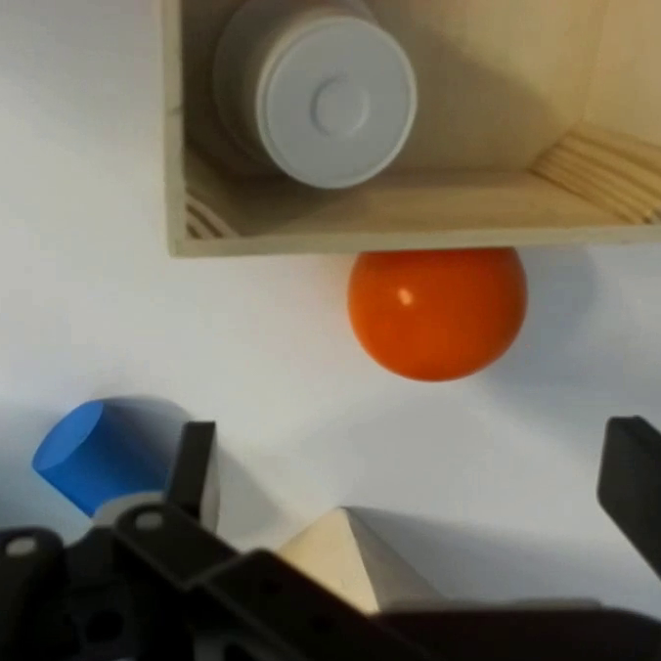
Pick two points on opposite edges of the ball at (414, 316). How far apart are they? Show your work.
True size ≈ 4.9 cm
Opposite edges: (349, 319), (525, 312)
Size in the image = √((525 − 349)² + (319 − 312)²) = 176 px
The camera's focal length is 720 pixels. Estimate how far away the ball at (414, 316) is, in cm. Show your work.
Depth = focal length × true size ÷ size in the image = 720 × 4.9 ÷ 176 = 20.0 cm
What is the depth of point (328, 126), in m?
0.155
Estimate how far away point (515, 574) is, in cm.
31.6
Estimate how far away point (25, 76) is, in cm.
19.2
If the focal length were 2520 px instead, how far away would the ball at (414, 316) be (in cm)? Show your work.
Depth = focal length × true size ÷ size in the image = 2520 × 4.9 ÷ 176 = 70.2 cm
